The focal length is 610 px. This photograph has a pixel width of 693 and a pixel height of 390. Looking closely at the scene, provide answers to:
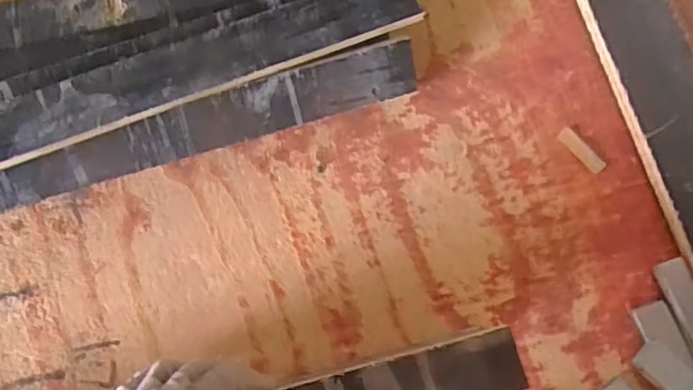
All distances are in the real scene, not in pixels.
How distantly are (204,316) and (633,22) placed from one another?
1.494 feet

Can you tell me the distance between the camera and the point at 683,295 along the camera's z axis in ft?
1.775

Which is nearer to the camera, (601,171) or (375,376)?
(375,376)

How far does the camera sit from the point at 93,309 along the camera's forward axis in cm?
48.1

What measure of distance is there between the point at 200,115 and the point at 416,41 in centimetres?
20.9

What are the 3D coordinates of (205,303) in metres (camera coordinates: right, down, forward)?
(-0.119, 0.091, 0.497)

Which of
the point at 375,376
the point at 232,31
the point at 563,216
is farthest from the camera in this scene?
the point at 563,216

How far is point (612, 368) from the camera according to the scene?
528mm

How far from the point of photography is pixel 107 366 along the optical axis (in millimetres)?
473

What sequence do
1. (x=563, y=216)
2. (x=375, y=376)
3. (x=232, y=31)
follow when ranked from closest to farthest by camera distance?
(x=375, y=376) < (x=232, y=31) < (x=563, y=216)

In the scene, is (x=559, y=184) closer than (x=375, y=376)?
No

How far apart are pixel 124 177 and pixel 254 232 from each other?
0.121 meters

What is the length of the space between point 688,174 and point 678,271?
8.3 centimetres

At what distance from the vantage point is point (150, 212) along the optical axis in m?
0.504

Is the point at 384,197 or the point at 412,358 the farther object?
the point at 384,197

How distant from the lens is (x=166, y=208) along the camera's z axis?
50.7 cm

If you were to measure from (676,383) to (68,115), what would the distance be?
524 mm

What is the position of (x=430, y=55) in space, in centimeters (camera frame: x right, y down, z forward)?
(7.2, -12.5, 56.6)

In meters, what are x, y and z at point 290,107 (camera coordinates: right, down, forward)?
(-0.049, -0.073, 0.516)

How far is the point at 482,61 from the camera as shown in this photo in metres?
0.570

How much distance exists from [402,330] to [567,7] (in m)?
0.329

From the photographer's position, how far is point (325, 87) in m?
0.520

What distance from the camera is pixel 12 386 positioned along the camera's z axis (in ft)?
1.517
